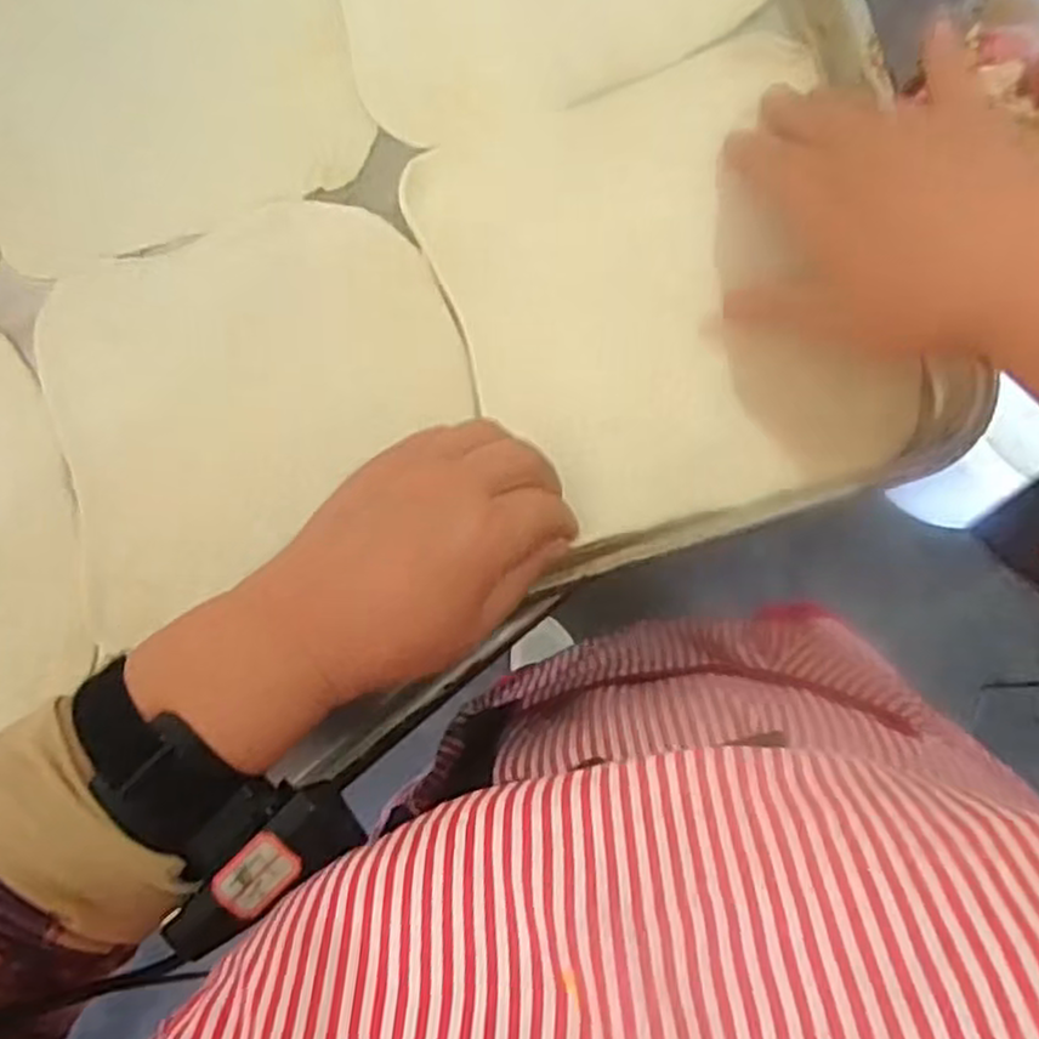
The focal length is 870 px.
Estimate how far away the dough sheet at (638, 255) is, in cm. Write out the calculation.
Opposite edges: (596, 98), (746, 507)
True size ≈ 18.9 cm
Size in the image = √((746 − 596)² + (507 − 98)²) = 436 px
Depth = focal length × true size ÷ size in the image = 870 × 18.9 ÷ 436 = 37.7 cm
